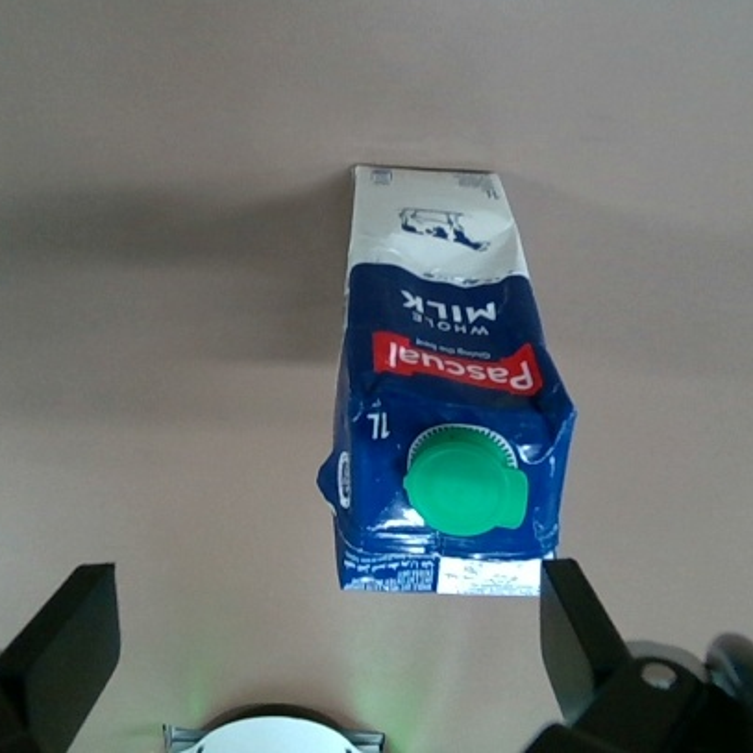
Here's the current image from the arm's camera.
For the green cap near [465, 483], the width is 3.3 cm.
